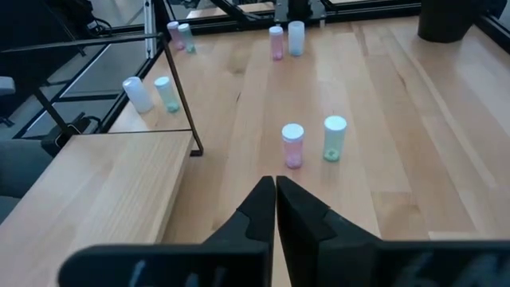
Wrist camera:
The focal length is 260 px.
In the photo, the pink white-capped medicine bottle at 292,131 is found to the right of the gripper.
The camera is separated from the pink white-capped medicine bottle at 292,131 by 315 mm.
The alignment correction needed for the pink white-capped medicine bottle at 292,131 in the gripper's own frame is 35 mm right and 40 mm down.
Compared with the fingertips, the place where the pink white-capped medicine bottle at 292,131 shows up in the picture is higher.
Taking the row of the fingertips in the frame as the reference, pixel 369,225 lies below it.
